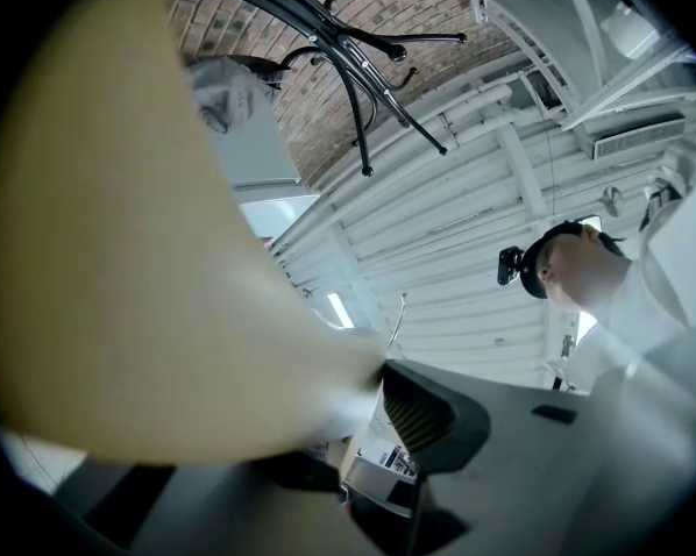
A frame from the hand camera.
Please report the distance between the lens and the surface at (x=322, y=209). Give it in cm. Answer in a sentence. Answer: Along the camera's viewing axis, the surface at (x=322, y=209) is 178.9 cm out.
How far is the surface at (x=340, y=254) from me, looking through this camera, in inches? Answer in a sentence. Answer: The surface at (x=340, y=254) appears at a camera distance of 84.2 in.
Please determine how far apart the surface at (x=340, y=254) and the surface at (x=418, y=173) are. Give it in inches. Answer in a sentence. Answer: Measured in 3D, the distance from the surface at (x=340, y=254) to the surface at (x=418, y=173) is 48.8 in.
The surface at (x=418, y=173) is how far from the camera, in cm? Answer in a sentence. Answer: From the viewpoint of this photo, the surface at (x=418, y=173) is 141.2 cm away.
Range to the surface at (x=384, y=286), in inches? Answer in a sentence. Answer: The estimated depth of the surface at (x=384, y=286) from the camera is 86.0 in.
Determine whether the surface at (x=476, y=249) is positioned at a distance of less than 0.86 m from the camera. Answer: No
